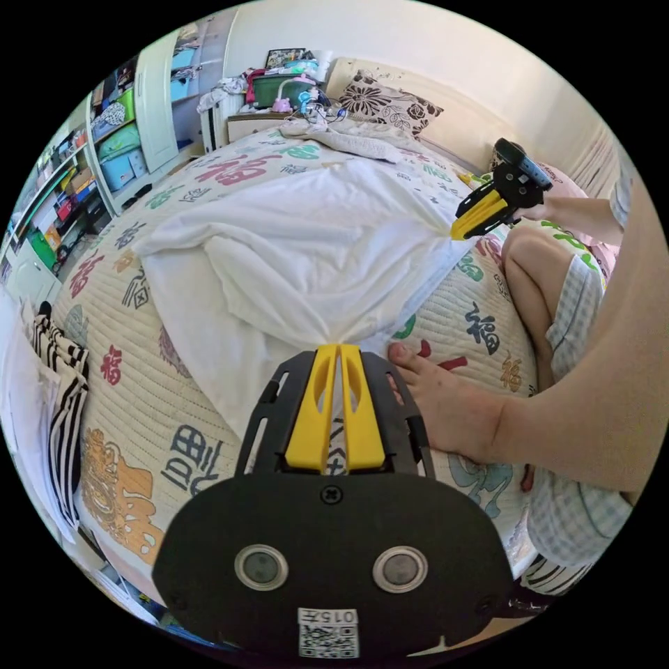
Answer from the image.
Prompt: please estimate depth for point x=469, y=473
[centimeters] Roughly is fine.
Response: 21 centimeters

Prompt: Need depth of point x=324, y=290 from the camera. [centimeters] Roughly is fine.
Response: 26 centimeters

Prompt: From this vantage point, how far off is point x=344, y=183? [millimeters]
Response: 381 millimeters

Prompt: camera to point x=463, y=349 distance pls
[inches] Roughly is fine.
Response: 11 inches

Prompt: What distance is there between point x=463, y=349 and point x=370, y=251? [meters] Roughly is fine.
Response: 0.21 meters

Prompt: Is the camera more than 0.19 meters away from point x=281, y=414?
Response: Nope

